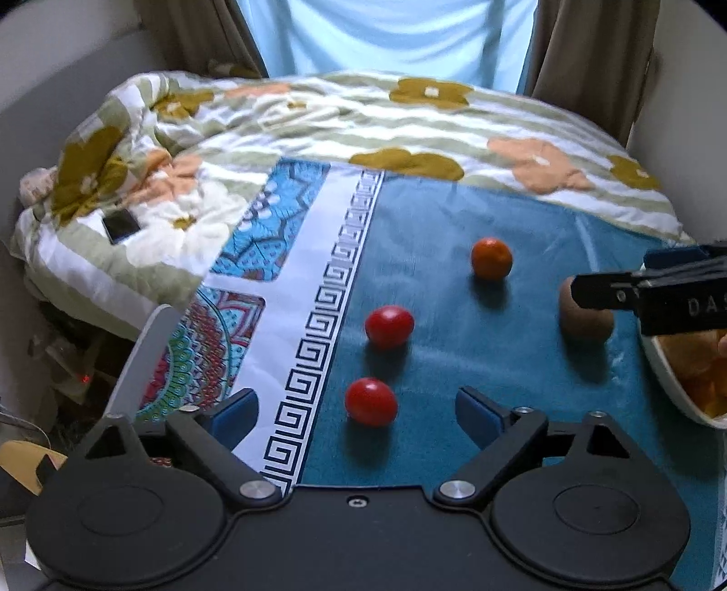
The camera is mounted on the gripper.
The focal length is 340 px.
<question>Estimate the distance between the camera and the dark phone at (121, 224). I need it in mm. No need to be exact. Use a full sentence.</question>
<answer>Relative to the camera, the dark phone at (121, 224) sits at a depth of 626 mm.</answer>
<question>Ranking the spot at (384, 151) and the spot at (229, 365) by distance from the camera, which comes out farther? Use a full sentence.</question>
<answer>Comparing the spot at (384, 151) with the spot at (229, 365), the object at greater depth is the spot at (384, 151).</answer>
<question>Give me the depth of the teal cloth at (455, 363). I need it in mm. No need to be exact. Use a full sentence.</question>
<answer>The depth of the teal cloth at (455, 363) is 233 mm.</answer>
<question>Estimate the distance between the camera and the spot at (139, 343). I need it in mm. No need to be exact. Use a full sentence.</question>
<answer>The estimated depth of the spot at (139, 343) from the camera is 199 mm.</answer>
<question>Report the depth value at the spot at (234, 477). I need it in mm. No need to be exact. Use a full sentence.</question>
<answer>From the lens, the spot at (234, 477) is about 65 mm away.</answer>
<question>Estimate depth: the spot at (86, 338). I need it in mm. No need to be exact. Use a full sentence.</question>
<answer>The spot at (86, 338) appears at a camera distance of 844 mm.</answer>
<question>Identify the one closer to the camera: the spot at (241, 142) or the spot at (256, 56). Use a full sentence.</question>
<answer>Comparing the spot at (241, 142) with the spot at (256, 56), the nearer to the camera is the spot at (241, 142).</answer>
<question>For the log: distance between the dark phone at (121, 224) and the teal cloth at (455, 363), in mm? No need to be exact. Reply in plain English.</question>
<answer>Straight-line distance, the dark phone at (121, 224) to the teal cloth at (455, 363): 771 mm.</answer>
